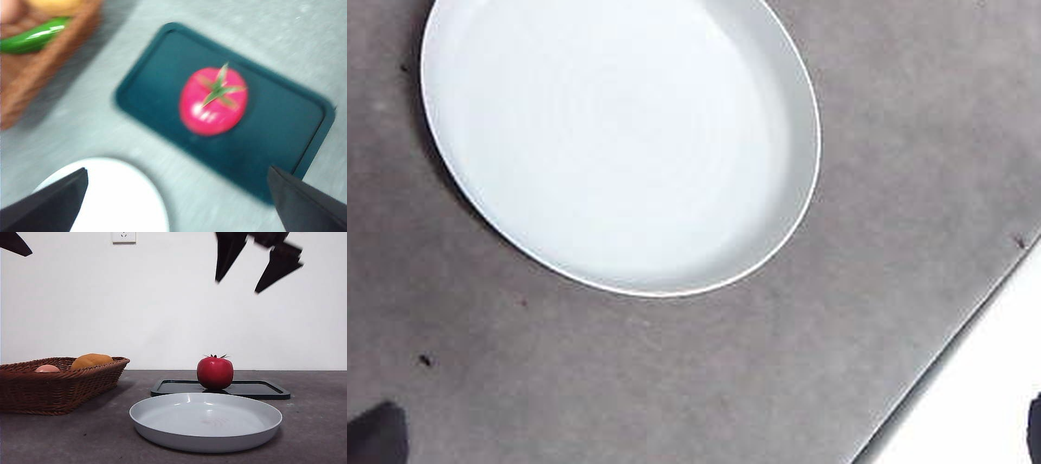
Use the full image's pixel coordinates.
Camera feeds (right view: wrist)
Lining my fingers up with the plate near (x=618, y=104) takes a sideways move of 4.8 cm to the left.
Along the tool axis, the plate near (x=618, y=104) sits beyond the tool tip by 27.7 cm.
